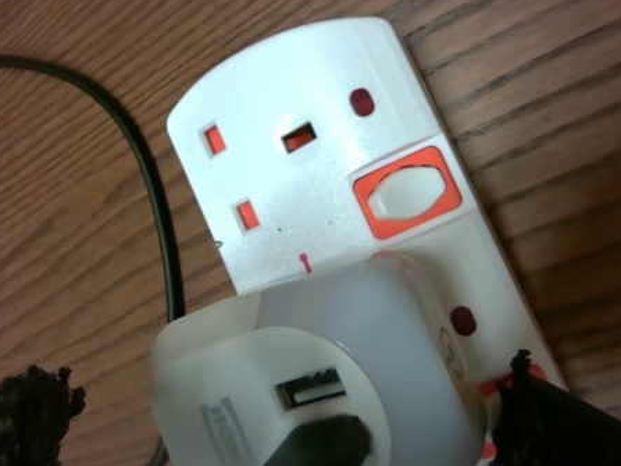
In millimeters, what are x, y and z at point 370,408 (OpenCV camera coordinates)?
(10, 29, 76)

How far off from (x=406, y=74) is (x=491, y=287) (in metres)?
0.053

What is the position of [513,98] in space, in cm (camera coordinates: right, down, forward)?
(5.1, -3.4, 11.6)

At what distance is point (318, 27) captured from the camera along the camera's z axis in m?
0.107

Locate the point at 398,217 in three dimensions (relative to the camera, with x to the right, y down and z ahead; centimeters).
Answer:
(2.0, -0.4, 10.5)

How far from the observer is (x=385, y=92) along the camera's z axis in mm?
105

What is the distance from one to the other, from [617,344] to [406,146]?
0.073 m

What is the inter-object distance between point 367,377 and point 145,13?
0.473 ft

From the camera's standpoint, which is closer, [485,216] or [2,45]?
[485,216]

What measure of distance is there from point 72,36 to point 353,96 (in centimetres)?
12.6

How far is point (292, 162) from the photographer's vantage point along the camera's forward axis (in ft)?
0.370

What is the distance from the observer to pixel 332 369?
0.258 feet

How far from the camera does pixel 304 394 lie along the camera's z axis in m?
0.082

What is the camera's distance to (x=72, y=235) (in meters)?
0.181

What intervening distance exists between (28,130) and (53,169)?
0.070ft

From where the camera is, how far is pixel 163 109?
15.6cm

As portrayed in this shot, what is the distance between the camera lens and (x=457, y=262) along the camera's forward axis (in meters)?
0.104

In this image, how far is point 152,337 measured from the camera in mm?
172

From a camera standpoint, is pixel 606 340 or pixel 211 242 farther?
pixel 211 242

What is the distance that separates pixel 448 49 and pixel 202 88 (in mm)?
66

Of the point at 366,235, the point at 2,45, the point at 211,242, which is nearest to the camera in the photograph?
the point at 366,235

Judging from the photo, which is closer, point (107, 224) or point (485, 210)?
point (485, 210)

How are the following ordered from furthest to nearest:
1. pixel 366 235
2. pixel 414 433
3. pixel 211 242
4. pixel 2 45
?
1. pixel 2 45
2. pixel 211 242
3. pixel 366 235
4. pixel 414 433
